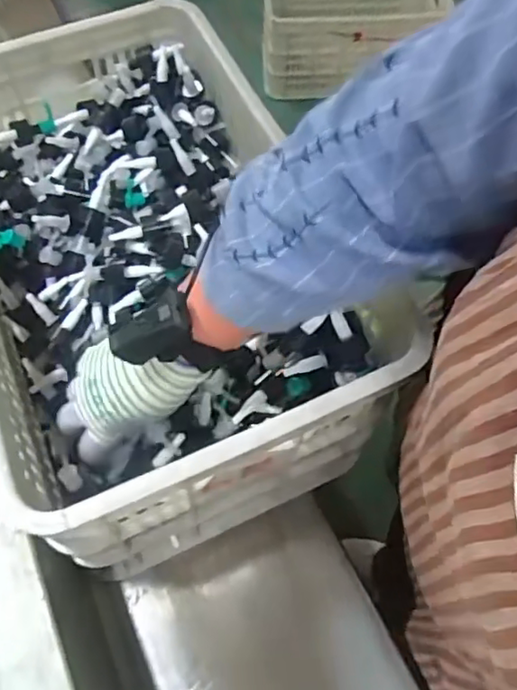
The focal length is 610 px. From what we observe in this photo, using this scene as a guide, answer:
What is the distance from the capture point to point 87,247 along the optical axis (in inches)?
27.26

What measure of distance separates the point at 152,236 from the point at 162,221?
0.069 ft

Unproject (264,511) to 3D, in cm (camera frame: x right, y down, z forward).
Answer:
(0.5, 18.6, 70.6)

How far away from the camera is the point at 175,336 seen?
0.46 m

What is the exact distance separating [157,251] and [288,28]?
1.32 meters

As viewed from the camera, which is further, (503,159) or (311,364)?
(311,364)

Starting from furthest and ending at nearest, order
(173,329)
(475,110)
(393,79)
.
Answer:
(173,329) > (393,79) > (475,110)

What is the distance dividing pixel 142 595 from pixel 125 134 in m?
0.52

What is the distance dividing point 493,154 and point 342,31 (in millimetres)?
1657

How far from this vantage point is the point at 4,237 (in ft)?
2.13

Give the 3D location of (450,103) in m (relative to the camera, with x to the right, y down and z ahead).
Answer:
(0.093, -0.118, 0.297)

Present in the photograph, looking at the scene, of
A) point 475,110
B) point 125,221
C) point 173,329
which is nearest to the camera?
point 475,110

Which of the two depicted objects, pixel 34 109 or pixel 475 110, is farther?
pixel 34 109

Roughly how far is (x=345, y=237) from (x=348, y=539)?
1052 millimetres

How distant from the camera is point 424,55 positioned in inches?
12.53

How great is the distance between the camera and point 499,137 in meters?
0.29

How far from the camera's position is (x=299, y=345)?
574mm

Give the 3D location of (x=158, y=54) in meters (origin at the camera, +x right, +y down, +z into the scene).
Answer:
(-0.120, -0.347, 0.705)

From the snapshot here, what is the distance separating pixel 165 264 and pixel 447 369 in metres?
0.39

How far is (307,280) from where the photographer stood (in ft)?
1.38

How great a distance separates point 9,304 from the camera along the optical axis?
0.65 m

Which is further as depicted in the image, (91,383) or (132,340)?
(91,383)

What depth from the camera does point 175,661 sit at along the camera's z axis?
25.31 inches
